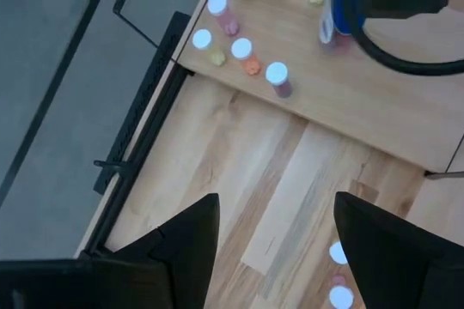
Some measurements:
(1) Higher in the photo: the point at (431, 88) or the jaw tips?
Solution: The point at (431, 88) is higher in the photo.
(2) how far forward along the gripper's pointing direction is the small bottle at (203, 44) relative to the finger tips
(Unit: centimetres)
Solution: The small bottle at (203, 44) is 29.0 cm ahead.
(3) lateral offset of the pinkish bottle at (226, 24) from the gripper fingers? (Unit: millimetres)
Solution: Around 47 mm left.
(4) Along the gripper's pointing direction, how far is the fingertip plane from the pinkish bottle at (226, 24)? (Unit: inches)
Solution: Roughly 13.3 in ahead of the tips.
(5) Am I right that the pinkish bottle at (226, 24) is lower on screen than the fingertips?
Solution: No.
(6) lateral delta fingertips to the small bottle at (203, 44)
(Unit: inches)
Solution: Should be 2.9 in left.
